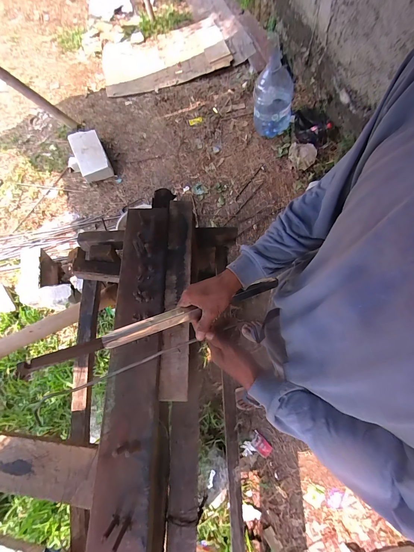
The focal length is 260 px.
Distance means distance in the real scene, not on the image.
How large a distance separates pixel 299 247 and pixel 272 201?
4.109 feet

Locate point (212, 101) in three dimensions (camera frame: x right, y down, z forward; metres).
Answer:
(0.040, -1.293, 1.939)

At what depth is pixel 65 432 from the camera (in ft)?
4.038

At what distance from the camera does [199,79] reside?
2.020 meters

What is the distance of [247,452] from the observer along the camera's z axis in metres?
1.188

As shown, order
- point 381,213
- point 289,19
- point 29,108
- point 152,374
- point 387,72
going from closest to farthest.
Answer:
1. point 381,213
2. point 152,374
3. point 387,72
4. point 289,19
5. point 29,108

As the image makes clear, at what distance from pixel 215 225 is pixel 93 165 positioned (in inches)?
36.01

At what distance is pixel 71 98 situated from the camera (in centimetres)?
202.6

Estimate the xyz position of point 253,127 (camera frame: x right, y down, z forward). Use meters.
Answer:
(0.331, -1.049, 1.854)

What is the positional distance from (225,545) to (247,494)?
7.24 inches

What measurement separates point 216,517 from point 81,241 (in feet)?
3.992

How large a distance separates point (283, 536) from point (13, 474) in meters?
1.123

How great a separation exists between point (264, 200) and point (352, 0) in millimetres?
936

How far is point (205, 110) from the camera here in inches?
75.39

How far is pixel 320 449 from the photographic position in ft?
1.227

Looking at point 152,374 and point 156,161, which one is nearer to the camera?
point 152,374

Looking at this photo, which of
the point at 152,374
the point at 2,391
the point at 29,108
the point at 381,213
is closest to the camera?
the point at 381,213

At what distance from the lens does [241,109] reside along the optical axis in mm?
1888

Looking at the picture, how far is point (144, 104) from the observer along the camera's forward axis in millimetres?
2030

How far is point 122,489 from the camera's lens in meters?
0.441

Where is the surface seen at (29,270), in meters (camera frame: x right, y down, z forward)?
(-1.014, -0.031, 1.495)

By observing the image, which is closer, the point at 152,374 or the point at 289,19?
the point at 152,374

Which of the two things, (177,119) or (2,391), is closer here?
(2,391)
